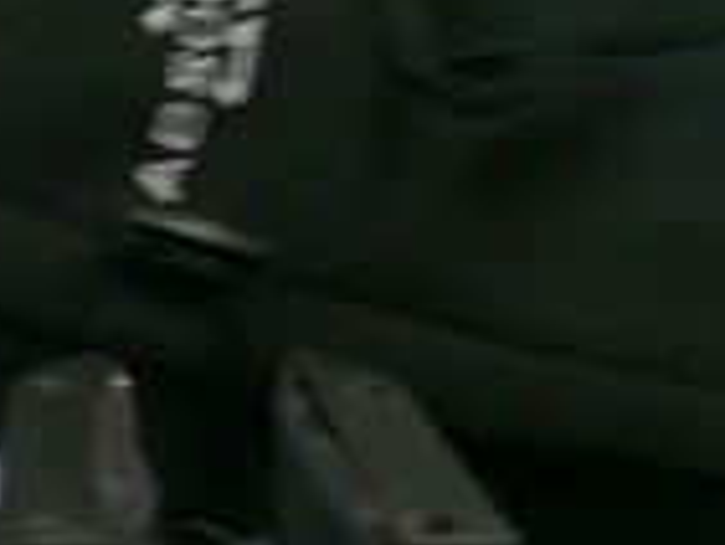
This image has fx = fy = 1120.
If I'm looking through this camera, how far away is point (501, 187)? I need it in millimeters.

132

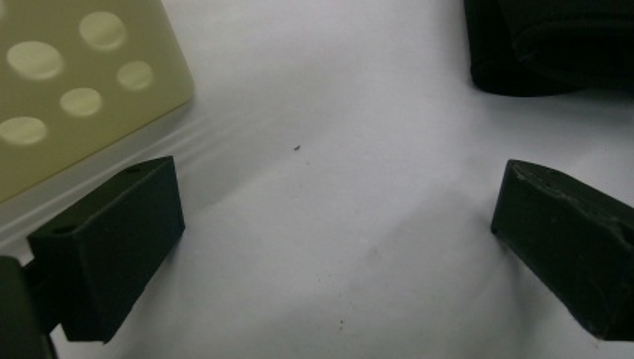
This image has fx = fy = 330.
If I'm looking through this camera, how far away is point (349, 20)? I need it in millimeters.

132

